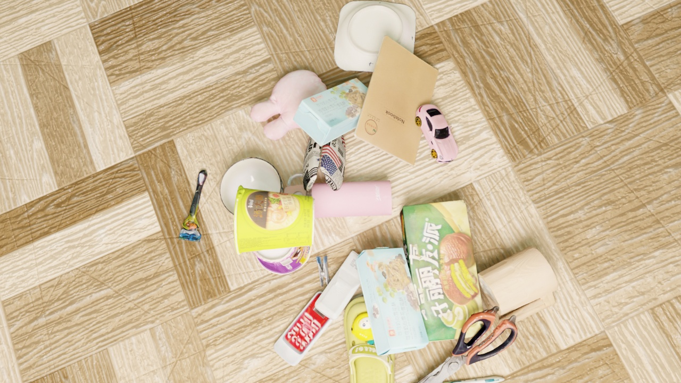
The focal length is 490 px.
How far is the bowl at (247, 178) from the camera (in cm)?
92.0
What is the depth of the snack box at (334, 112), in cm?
90.6
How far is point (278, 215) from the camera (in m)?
0.73
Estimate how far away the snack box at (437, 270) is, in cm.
86.5
